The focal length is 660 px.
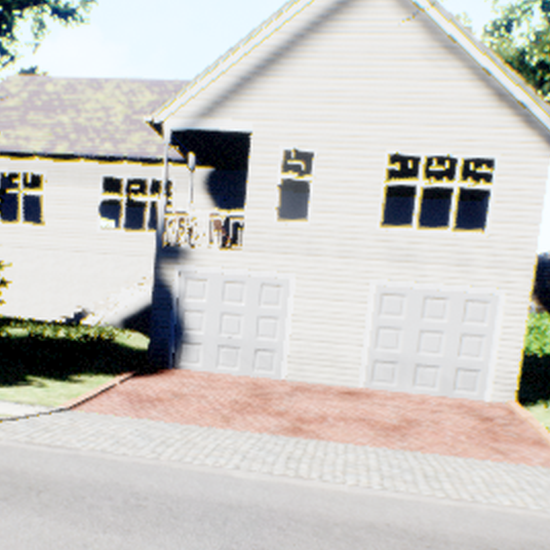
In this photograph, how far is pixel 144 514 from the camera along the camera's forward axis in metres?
6.85

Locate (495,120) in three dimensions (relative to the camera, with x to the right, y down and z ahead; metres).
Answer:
(5.54, -3.74, 18.36)

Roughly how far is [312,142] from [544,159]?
5.89 metres

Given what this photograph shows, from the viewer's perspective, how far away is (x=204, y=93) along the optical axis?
63.3ft

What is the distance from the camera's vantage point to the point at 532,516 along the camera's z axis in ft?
27.5

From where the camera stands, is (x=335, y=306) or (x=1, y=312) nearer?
(x=335, y=306)

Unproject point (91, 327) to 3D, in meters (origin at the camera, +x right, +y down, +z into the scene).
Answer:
(-6.42, 1.87, 22.47)

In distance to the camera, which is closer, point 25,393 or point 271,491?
point 271,491

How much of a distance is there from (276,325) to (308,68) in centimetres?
684

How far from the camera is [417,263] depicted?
1829 centimetres

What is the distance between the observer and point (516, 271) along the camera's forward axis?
1800 cm

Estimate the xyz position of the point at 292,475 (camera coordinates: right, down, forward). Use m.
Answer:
(0.25, 2.92, 9.25)

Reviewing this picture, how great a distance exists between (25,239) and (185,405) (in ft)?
44.5

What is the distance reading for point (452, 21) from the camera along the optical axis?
18162 mm

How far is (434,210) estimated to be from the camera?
26767mm

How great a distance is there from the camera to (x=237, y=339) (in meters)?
18.7

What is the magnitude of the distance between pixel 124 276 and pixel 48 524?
61.1 ft

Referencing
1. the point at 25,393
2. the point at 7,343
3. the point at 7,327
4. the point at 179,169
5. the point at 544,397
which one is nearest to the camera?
the point at 25,393

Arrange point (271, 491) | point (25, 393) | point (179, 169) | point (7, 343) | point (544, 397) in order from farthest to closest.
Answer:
1. point (179, 169)
2. point (544, 397)
3. point (7, 343)
4. point (25, 393)
5. point (271, 491)

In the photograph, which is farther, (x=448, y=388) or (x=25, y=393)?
(x=448, y=388)

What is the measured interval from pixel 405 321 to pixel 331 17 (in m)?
8.20

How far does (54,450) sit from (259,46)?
13367 millimetres
